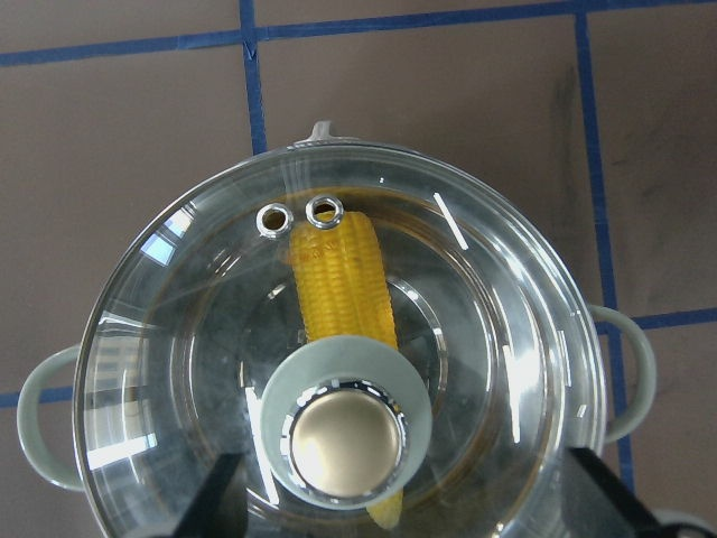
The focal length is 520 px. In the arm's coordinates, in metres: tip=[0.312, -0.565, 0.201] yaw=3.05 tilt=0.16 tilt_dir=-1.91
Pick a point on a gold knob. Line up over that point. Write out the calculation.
Gold knob: pixel (345, 446)
Spot straight below the gripper: (394, 444)
Gap right in the picture ≈ -0.017 m
Gap up in the picture ≈ -0.001 m
Picture right, in the arm's axes = (cos(yaw), sin(yaw)) = (cos(3.05), sin(3.05)) = (-0.996, 0.091)
Picture up, in the arm's axes = (-sin(yaw), cos(yaw)) = (-0.091, -0.996)
Move = gap right × picture right + gap up × picture up = -0.017 × (-0.996, 0.091) + (-0.001) × (-0.091, -0.996) = (0.017, -0.001) m
Goal = tip + move = (0.312, -0.565) + (0.017, -0.001) = (0.329, -0.566) m
Length of the move = √(0.017² + (-0.001)²) = 0.017 m
Lined up before the move (within 0.02 m)? 0.017 < 0.02, so yes
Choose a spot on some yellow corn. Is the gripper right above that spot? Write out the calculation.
Yellow corn: pixel (336, 280)
Spot straight below the gripper: (394, 444)
Gap right in the picture ≈ -0.021 m
Gap up in the picture ≈ 0.059 m
Picture right, in the arm's axes = (cos(yaw), sin(yaw)) = (cos(3.05), sin(3.05)) = (-0.996, 0.091)
Picture up, in the arm's axes = (-sin(yaw), cos(yaw)) = (-0.091, -0.996)
Move = gap right × picture right + gap up × picture up = -0.021 × (-0.996, 0.091) + 0.059 × (-0.091, -0.996) = (0.016, -0.061) m
Goal = tip + move = (0.312, -0.565) + (0.016, -0.061) = (0.328, -0.626) m
Length of the move = √(0.016² + (-0.061)²) = 0.063 m
Lined up (within 0.02 m)? 0.063 ≥ 0.02, so no
